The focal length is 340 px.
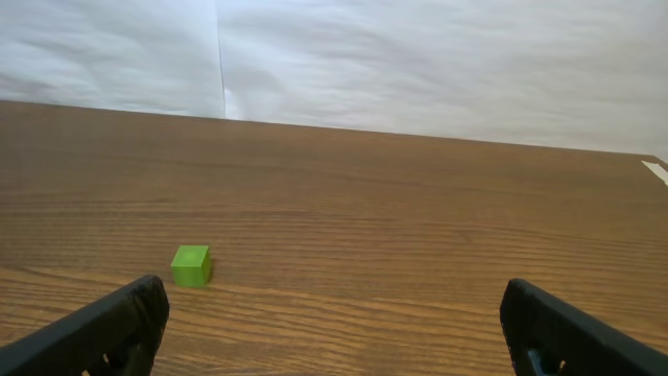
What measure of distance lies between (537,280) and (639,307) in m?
0.090

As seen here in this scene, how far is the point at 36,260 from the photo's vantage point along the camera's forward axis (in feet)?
1.064

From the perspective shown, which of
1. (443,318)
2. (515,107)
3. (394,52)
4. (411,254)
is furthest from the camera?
(515,107)

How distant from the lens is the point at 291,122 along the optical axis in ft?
2.099

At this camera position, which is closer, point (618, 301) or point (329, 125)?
point (618, 301)

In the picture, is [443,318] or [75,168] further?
[75,168]

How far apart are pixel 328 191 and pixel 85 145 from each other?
0.385 m

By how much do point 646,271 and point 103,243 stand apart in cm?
57.6

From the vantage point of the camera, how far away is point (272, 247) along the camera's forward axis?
362 millimetres

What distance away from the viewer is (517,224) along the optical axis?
0.422 m

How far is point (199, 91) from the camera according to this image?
0.617 meters

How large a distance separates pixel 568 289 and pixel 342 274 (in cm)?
22.4

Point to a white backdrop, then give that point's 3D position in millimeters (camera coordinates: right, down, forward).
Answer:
[419, 63], at (144, -213, 567)

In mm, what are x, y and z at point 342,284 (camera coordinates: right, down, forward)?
(10, 88, 323)

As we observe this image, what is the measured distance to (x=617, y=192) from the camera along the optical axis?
19.97 inches

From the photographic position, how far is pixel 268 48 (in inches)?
22.38

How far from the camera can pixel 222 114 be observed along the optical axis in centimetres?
63.9

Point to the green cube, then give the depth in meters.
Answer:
(192, 265), 0.299 meters

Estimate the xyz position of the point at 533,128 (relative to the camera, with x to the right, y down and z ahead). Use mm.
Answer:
(365, -114, 616)
